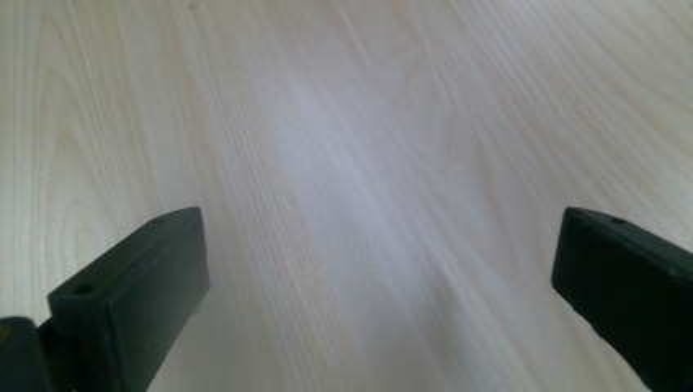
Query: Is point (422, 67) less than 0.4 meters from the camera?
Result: Yes
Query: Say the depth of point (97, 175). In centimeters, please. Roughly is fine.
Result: About 17 centimeters
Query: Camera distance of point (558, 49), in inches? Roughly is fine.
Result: About 8 inches
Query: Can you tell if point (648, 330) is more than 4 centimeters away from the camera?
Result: Yes
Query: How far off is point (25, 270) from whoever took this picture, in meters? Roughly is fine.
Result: About 0.15 meters
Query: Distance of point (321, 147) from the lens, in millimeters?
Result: About 173 millimeters
